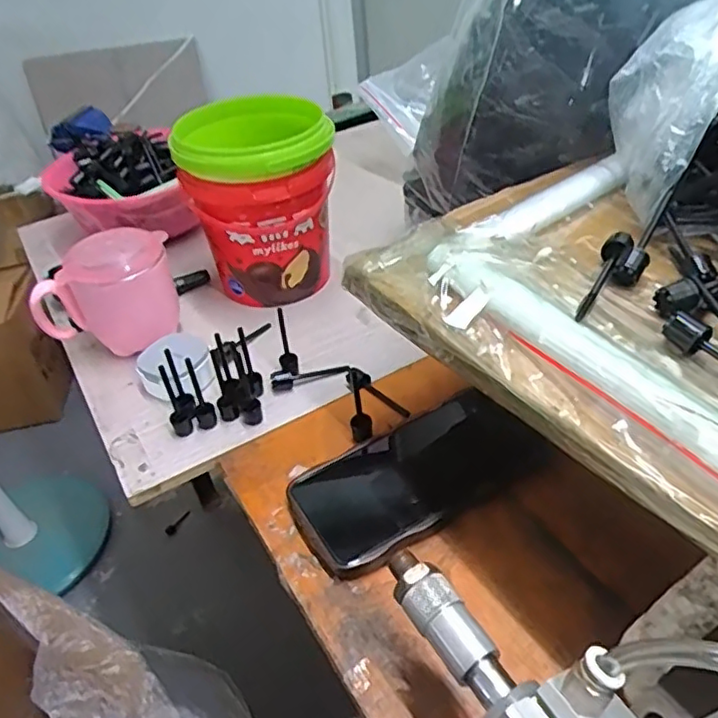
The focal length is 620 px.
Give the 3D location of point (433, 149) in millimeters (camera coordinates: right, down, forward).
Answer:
(60, -170, 507)

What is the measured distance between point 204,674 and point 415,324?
638 mm

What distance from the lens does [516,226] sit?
1.192 feet

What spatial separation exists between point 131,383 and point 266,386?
0.116 meters

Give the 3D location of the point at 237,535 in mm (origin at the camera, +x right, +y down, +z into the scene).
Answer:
(-237, 344, 1219)

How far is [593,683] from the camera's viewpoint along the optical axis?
0.695 feet

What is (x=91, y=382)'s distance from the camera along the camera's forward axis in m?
0.524

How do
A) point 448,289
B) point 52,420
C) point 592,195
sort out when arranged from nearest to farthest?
point 448,289 < point 592,195 < point 52,420

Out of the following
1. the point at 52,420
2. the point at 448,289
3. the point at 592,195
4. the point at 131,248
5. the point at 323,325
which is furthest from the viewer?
the point at 52,420

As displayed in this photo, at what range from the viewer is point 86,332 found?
55.6 centimetres

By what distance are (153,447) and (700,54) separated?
16.65 inches

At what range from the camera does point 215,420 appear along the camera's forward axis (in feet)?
1.538

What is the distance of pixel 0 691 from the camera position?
816mm

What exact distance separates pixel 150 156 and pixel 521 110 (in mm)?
396

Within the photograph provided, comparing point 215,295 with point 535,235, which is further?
point 215,295

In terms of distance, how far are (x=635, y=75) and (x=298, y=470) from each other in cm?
31.4

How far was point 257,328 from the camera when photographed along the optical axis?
1.826 feet

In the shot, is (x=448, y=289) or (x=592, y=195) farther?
(x=592, y=195)

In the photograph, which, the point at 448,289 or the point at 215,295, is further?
the point at 215,295

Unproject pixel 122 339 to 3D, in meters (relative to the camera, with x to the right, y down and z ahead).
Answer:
(-0.210, -0.017, 0.556)

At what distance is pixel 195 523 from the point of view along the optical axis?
4.149ft

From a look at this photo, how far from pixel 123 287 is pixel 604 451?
38.1cm

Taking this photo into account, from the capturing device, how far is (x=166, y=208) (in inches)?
25.29
